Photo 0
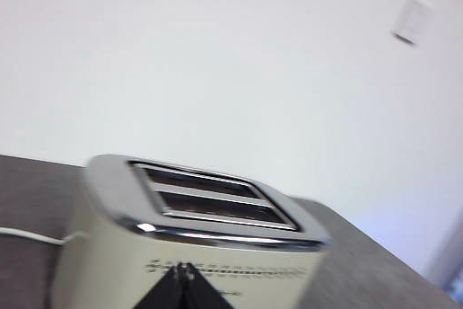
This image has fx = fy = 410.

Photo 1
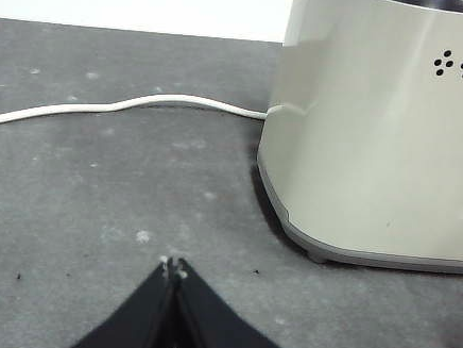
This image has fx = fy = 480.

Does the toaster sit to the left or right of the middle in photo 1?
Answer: right
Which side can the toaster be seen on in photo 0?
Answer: left
